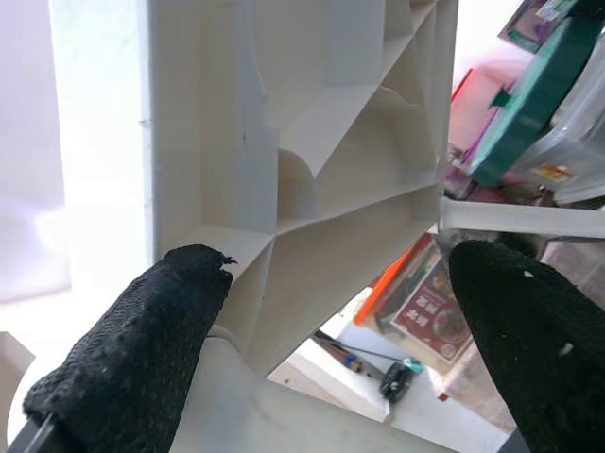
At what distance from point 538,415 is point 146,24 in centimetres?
10.4

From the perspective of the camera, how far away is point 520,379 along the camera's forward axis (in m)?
0.072

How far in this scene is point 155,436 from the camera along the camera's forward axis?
63 millimetres

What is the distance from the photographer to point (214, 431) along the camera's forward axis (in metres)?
0.083

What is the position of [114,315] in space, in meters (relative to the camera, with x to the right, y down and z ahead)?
(-0.031, 0.015, 0.063)

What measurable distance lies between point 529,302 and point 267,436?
0.205 ft

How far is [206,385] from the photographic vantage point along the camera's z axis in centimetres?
8.7

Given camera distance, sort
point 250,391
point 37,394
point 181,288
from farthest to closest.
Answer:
point 250,391 → point 181,288 → point 37,394

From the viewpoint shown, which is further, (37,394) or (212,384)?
(212,384)

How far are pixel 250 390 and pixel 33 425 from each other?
0.052m

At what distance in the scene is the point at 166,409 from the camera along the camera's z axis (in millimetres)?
65

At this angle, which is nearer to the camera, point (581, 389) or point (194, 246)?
point (581, 389)

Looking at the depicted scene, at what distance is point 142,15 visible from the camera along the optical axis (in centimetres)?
7.6

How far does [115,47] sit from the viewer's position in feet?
0.262

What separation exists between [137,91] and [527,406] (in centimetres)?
9.8

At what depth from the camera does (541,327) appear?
0.065 meters

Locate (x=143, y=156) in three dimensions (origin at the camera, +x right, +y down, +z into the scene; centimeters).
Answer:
(-3.5, -1.5, 8.2)

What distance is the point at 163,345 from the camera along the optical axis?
64 mm

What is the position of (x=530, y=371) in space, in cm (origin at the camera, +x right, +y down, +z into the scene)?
(4.1, 2.6, 6.9)

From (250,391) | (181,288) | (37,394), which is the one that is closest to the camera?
(37,394)

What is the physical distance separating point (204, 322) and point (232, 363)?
0.065 feet

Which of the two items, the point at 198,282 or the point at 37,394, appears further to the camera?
the point at 198,282
